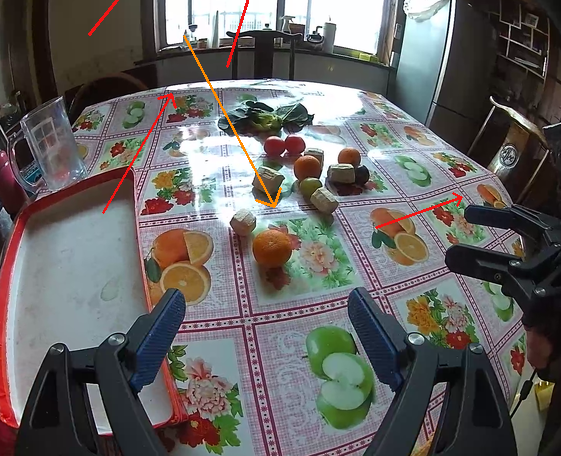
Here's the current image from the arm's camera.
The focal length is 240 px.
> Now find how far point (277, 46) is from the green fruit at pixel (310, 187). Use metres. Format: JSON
{"result_m": 1.453}
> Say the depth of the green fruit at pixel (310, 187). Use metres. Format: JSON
{"result_m": 0.275}
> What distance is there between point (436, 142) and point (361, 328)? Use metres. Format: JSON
{"result_m": 0.541}
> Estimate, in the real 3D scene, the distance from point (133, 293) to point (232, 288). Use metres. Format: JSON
{"result_m": 0.091}
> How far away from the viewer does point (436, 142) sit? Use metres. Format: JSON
{"result_m": 0.443}
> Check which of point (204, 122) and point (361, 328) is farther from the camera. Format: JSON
{"result": "point (204, 122)"}
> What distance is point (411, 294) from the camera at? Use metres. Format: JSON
{"result_m": 0.204}
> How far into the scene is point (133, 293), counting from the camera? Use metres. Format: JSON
{"result_m": 0.175}
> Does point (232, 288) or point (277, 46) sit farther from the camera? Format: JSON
{"result": "point (277, 46)"}
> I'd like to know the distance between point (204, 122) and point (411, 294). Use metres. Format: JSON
{"result_m": 0.432}
